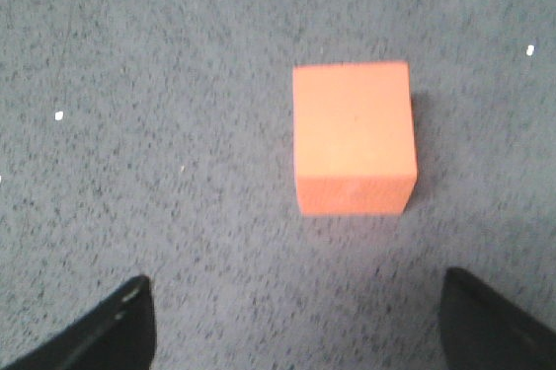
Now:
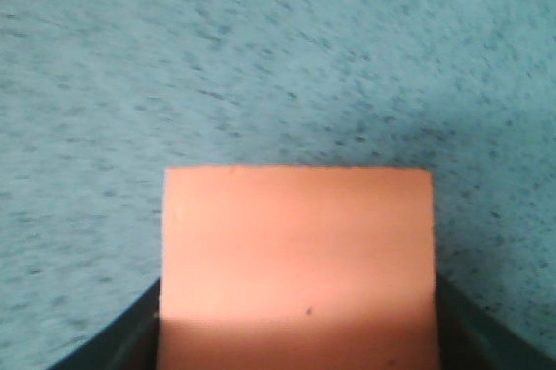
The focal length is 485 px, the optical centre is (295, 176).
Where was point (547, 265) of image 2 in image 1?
[500, 153]
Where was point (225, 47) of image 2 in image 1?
[299, 43]
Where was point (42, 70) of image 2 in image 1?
[196, 60]
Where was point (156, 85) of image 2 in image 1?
[260, 65]
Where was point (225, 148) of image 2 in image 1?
hidden
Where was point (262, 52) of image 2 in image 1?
[321, 44]
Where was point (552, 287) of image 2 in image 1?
[504, 165]
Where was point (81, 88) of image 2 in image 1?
[218, 69]
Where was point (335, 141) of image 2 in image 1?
hidden
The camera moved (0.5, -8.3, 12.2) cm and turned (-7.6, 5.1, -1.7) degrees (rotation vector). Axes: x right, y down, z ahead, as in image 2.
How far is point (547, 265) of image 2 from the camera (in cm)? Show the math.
Same point in image 1: (500, 153)
Lens distortion: small
Corrected for the turn = (500, 153) rotated by (7.6, -5.1, 1.7) degrees = (455, 95)
Disparity in y = 95 - 265 = -170 px
Pixels from centre = 95 - 176 = -81 px
Depth = (focal length · move down - pixels from centre · move ahead) / disparity = (485 · (-8.3) - (-81) · 12.2) / (-170) = (-4025.5 - (-988.2)) / (-170) = -3037.3 / (-170) = 17.9 cm
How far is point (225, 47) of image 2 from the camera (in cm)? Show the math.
Same point in image 1: (299, 43)
Lens distortion: small
Corrected for the turn = (299, 43) rotated by (7.6, -5.1, 1.7) degrees = (260, -30)
Disparity in y = -30 - 47 = -77 px
Pixels from centre = -30 - 176 = -206 px
Depth = (focal length · move down - pixels from centre · move ahead) / disparity = (485 · (-8.3) - (-206) · 12.2) / (-77) = (-4025.5 - (-2513.2)) / (-77) = -1512.3 / (-77) = 19.6 cm
